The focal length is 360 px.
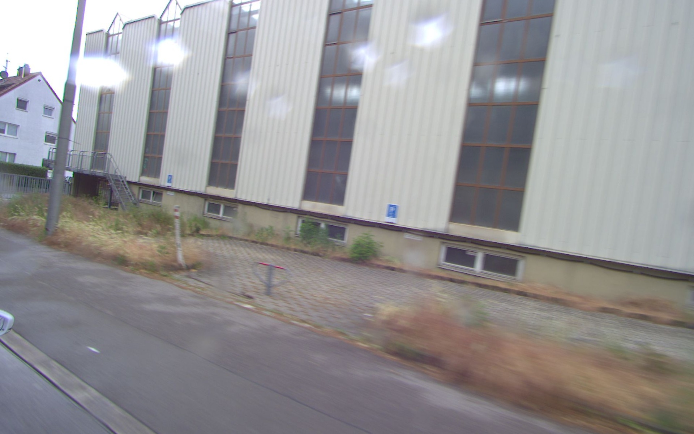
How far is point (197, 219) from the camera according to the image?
17.2 metres

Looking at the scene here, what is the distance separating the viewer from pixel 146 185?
1981 centimetres

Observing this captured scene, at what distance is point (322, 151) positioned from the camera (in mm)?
13667

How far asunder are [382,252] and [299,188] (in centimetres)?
428

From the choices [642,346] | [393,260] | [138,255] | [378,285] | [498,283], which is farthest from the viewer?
[393,260]

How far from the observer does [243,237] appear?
14.7 meters

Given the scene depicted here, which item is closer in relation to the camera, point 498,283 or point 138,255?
point 138,255

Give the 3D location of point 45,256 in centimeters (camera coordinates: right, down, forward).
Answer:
(-595, 56, 699)

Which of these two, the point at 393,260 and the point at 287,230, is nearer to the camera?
the point at 393,260

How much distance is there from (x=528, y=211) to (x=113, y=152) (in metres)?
22.8

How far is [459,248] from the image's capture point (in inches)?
435

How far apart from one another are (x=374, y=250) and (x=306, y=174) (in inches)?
171

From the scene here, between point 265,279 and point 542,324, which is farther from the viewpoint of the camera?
point 265,279

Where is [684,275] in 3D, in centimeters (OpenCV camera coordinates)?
(776, 108, 824)

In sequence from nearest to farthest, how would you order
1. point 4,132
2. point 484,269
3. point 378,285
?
point 378,285 → point 484,269 → point 4,132

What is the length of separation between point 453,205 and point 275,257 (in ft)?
18.6

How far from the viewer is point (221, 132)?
16.9 m

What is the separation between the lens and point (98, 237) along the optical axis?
8.75 m

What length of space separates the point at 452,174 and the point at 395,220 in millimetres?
2284

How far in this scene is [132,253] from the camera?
22.8 feet

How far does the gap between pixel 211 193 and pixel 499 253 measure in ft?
42.1

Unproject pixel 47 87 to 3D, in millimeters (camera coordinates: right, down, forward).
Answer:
(-32284, -14386, 38300)

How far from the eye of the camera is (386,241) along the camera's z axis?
1216cm
